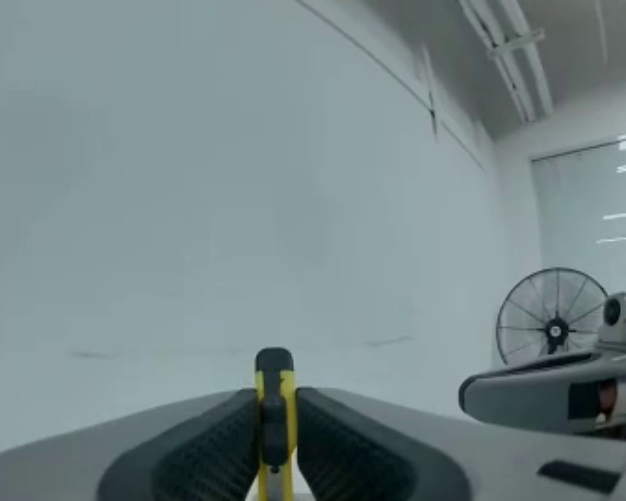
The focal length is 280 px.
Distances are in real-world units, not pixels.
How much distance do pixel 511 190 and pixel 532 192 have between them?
166 millimetres

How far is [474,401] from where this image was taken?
0.141 m

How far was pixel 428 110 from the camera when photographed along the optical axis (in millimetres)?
1325

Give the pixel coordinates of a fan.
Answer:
(548, 321)

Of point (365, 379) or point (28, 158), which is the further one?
point (365, 379)

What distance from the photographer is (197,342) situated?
47.7 centimetres

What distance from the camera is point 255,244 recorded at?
58.6 cm

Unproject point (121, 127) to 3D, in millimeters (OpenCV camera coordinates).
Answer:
(-340, -229, 415)

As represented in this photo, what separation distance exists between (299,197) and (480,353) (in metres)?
1.520

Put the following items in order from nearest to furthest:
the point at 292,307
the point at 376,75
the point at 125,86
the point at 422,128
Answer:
the point at 125,86, the point at 292,307, the point at 376,75, the point at 422,128

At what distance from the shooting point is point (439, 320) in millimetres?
1143

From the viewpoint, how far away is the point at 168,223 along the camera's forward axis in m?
0.464

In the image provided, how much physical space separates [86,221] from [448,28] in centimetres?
241.5

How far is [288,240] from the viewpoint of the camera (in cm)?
64.8

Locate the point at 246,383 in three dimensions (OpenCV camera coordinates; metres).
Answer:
(-0.133, 0.275, 0.531)

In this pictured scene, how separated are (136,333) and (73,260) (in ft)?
0.524

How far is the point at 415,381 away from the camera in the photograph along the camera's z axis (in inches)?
38.52

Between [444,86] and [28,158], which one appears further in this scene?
[444,86]
